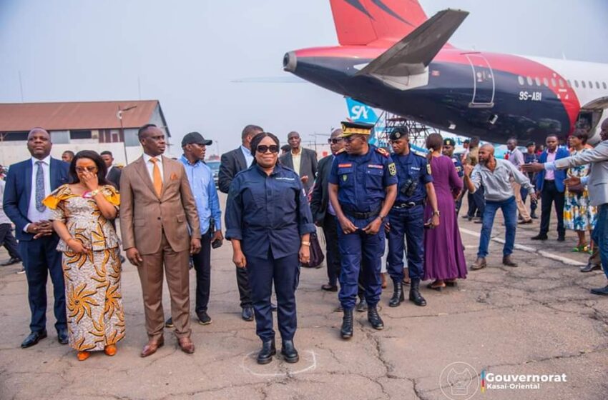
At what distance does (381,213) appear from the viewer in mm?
3807

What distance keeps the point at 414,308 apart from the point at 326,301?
0.96 m

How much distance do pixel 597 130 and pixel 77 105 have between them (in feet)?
159

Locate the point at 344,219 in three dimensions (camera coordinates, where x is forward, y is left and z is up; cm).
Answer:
(375, -36, -17)

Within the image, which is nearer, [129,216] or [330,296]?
[129,216]

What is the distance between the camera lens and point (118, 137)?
43.2 metres

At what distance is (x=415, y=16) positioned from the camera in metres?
12.2

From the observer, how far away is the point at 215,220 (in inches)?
166

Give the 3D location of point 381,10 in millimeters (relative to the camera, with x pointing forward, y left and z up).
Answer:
(11367, -2067, 5058)

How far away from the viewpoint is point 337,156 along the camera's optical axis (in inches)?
156

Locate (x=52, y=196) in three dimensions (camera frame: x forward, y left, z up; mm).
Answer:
(3402, 2004, 26)

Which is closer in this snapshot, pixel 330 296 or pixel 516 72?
pixel 330 296

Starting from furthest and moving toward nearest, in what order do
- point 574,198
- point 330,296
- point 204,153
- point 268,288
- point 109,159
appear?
1. point 109,159
2. point 574,198
3. point 330,296
4. point 204,153
5. point 268,288

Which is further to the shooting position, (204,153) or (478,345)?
(204,153)

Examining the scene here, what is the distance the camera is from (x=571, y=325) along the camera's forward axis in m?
3.74

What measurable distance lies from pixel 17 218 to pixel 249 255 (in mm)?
2153

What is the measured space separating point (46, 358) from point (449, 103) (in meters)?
9.86

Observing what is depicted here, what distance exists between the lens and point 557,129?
12.1 meters

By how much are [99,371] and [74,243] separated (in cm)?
100

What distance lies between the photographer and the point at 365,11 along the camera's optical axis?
1117 cm

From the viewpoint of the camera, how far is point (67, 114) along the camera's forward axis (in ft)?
148

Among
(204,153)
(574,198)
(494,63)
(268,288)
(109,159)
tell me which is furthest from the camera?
(494,63)

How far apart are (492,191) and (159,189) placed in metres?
4.39
